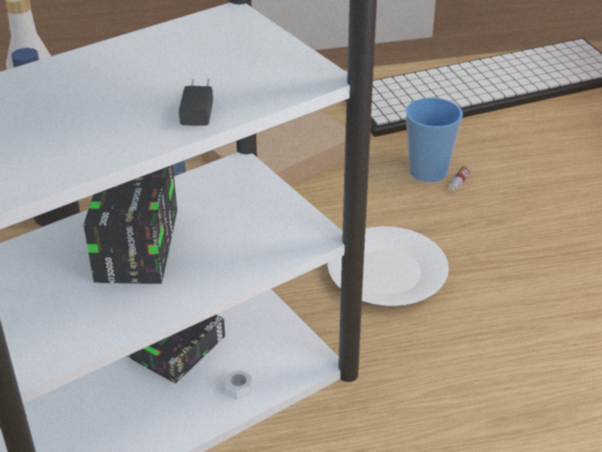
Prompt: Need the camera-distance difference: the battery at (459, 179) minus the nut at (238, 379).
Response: 11.1 inches

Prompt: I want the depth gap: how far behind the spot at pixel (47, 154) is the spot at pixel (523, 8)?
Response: 117.0 inches

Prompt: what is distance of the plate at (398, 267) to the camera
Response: 46.2 inches

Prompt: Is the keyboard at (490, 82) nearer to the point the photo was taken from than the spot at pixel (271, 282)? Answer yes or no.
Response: No

